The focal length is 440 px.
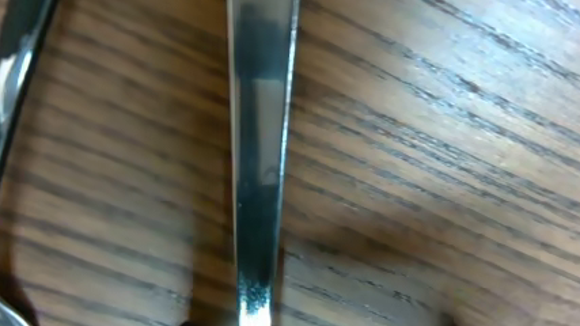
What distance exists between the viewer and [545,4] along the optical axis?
71 mm

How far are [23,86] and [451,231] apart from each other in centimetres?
8.3

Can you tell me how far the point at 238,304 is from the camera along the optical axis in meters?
0.091

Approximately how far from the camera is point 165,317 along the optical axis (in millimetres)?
96

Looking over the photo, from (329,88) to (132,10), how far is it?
0.117ft

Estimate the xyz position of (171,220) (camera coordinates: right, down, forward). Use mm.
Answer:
(-23, 11, 89)

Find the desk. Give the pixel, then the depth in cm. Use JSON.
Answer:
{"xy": [541, 144], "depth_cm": 7.8}

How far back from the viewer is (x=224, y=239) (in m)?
0.089

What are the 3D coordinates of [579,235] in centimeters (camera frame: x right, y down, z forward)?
(5.8, 1.4, 8.2)

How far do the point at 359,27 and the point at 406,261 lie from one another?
0.046m

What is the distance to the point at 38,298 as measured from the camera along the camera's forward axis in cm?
9.7

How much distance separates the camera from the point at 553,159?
0.258 ft

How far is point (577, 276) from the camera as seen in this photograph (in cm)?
8.5

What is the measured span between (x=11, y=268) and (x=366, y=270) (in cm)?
7.4

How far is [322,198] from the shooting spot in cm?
8.5

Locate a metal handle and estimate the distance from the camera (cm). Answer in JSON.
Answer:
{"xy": [258, 144], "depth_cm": 8.2}
